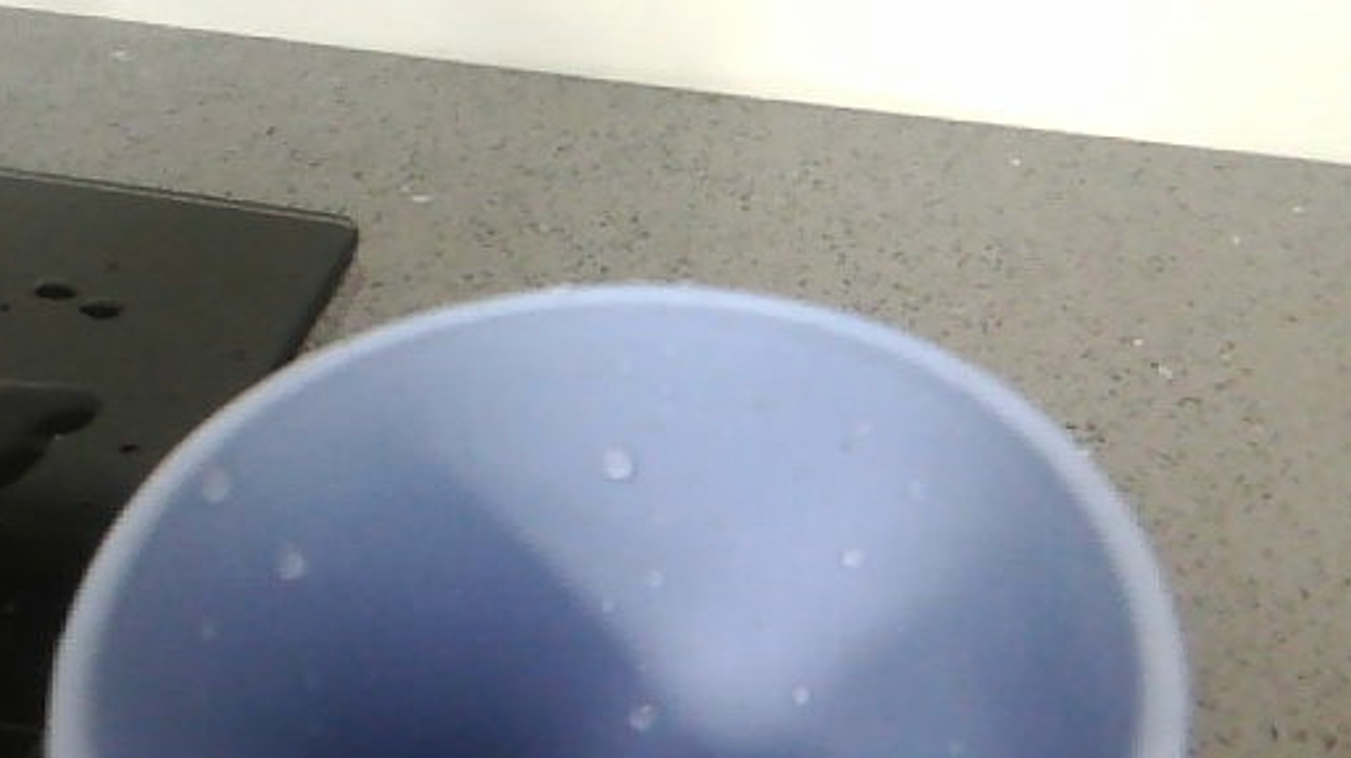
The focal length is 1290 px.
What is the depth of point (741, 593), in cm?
12.0
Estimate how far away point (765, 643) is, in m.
0.12
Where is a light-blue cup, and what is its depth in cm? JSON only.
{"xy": [620, 711], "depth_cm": 13.0}
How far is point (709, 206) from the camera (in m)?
0.36
